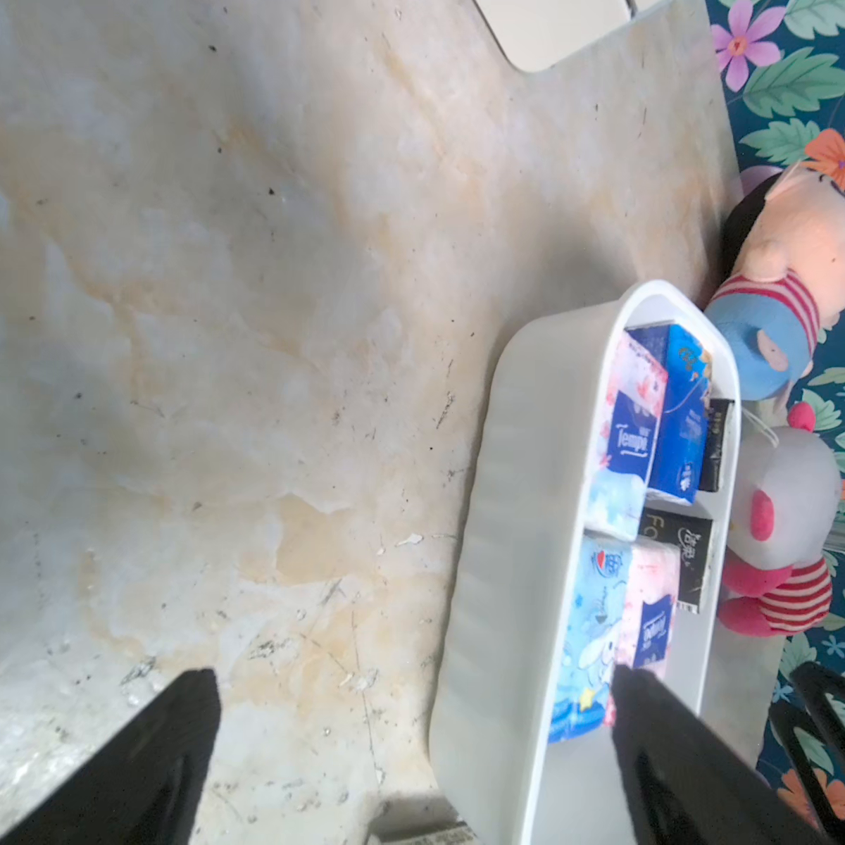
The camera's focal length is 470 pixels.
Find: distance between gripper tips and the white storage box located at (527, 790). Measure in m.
0.097 meters

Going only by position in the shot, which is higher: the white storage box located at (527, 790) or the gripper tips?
the gripper tips

